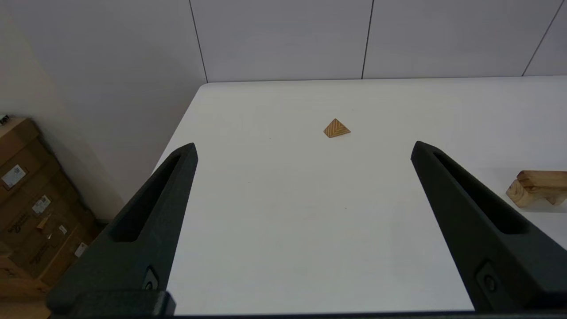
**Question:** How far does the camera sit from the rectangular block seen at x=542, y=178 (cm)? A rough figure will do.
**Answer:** Estimated at 38 centimetres.

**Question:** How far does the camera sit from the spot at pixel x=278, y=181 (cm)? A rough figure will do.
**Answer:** Estimated at 46 centimetres.

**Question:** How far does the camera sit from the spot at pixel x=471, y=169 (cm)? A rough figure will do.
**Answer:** Estimated at 47 centimetres.

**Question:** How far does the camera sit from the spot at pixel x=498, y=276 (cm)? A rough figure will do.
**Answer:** Estimated at 7 centimetres.

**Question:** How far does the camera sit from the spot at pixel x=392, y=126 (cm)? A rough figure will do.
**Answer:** Estimated at 57 centimetres.

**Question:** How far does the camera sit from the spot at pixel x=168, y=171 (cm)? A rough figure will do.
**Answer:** Estimated at 10 centimetres.

